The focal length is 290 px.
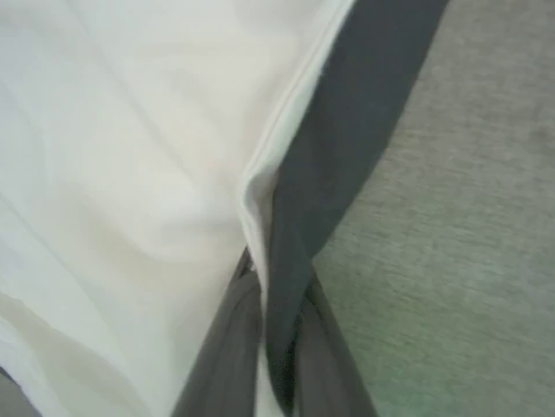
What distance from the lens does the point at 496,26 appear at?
78mm

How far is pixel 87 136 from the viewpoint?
116 mm

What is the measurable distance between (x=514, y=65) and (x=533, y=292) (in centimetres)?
6.3

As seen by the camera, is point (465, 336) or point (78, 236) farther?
point (78, 236)

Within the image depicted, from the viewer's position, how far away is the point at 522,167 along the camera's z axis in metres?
0.079

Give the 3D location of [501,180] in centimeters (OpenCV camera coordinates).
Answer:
(6.2, -0.8, 8.0)

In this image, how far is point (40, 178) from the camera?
4.86 inches

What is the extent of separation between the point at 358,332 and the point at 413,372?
2.0 centimetres

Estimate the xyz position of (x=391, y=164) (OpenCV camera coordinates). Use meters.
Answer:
(0.034, -0.013, 0.085)

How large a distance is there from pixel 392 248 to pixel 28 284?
0.167m

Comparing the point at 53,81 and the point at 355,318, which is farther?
the point at 53,81

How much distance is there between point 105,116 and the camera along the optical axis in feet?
0.374

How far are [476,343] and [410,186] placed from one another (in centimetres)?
5.0

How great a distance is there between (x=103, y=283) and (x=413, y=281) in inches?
4.83

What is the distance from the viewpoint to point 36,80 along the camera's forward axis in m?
0.117

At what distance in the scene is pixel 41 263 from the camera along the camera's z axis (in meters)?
0.129

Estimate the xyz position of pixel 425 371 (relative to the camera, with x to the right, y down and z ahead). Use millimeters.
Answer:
(46, 50, 89)

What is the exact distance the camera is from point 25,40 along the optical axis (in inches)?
4.52

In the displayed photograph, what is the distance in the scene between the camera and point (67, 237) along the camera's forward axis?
124 millimetres

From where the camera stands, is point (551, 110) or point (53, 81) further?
point (53, 81)

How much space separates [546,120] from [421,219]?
0.135 feet
